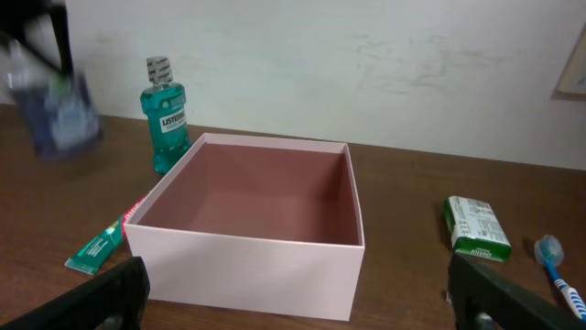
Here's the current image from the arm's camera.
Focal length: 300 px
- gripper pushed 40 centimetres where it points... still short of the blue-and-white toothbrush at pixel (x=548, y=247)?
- No.
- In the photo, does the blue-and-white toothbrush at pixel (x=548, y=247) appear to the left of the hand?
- No.
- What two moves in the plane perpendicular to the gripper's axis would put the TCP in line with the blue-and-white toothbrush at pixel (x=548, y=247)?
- 29.3 centimetres right / 15.5 centimetres down.
